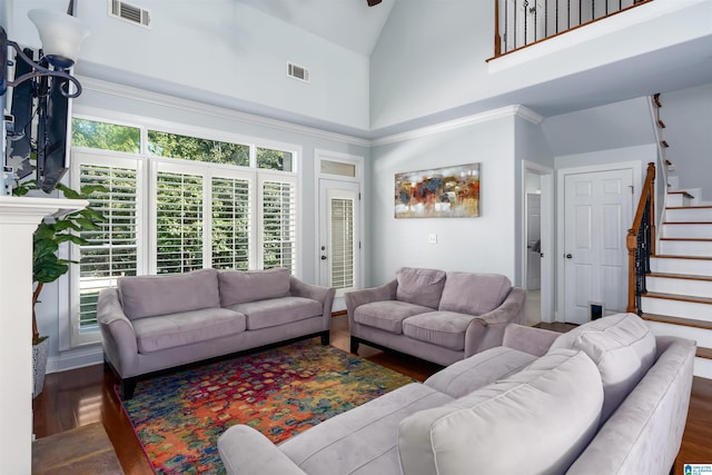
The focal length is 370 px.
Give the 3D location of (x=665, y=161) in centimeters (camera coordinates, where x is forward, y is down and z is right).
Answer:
(477, -98, 401)

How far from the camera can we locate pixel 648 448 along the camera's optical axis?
1.06 metres

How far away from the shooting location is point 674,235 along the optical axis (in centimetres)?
449

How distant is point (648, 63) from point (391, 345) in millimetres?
3340

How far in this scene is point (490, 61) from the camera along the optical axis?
3.93m

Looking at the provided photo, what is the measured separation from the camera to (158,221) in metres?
3.85

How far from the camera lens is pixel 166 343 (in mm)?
2984

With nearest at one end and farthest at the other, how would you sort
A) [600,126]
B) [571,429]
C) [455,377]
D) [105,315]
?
[571,429]
[455,377]
[105,315]
[600,126]

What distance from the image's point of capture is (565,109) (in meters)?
4.37

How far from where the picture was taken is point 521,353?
2.28m

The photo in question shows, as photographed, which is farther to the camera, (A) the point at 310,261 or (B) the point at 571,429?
(A) the point at 310,261

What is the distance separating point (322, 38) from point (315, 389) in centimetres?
421

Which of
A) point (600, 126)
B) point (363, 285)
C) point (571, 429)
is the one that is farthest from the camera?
point (363, 285)

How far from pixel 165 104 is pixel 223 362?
276 centimetres

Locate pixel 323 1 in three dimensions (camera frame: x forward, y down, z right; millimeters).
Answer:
(4449, -2846, -396)

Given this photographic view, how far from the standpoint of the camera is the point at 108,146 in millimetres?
3604

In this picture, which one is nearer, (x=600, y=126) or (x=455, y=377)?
(x=455, y=377)

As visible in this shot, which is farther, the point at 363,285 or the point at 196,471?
the point at 363,285

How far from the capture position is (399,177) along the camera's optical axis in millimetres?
5375

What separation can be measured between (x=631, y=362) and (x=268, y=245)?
157 inches

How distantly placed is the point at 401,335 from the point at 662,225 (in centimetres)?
369

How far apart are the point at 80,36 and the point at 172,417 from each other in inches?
91.5

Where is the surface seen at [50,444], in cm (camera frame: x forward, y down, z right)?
(150, 84, -124)
